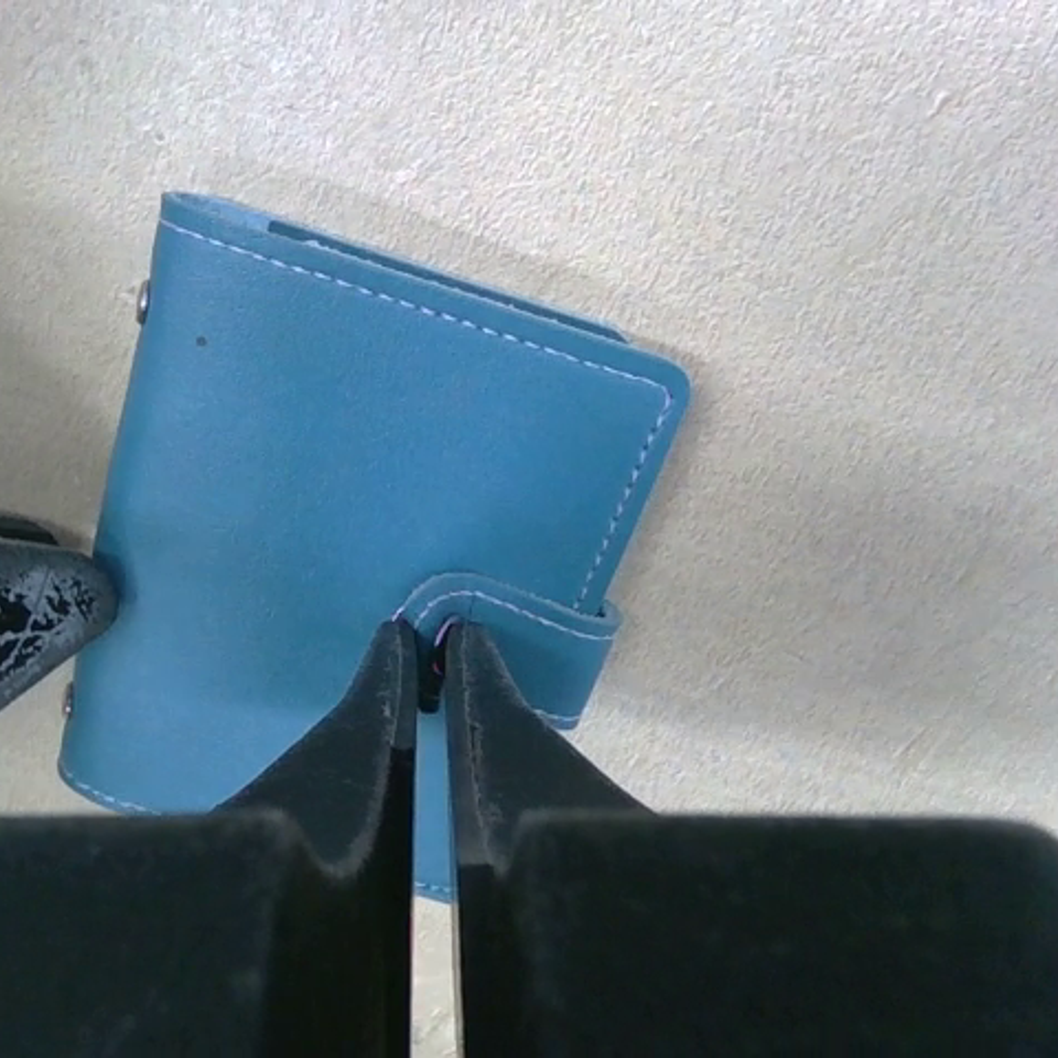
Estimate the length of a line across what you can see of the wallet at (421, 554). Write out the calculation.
Physical span ≈ 8.3 cm
Edge pixels: (107, 492), (606, 591)
Apparent span = √((606 − 107)² + (591 − 492)²) = 509 px
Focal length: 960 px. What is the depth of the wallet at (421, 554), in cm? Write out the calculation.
Distance = focal length × physical span / apparent span = 960 × 8.3 / 509 = 15.7 cm
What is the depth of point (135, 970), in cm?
3.1
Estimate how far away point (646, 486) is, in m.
0.15
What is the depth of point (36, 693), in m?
0.18
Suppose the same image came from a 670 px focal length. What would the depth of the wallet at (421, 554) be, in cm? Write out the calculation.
Distance = focal length × physical span / apparent span = 670 × 8.3 / 509 = 10.9 cm
